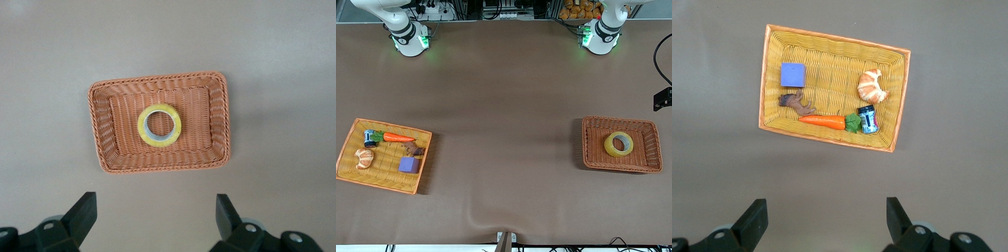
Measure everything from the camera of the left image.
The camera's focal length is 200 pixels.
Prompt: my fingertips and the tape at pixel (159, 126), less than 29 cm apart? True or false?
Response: false

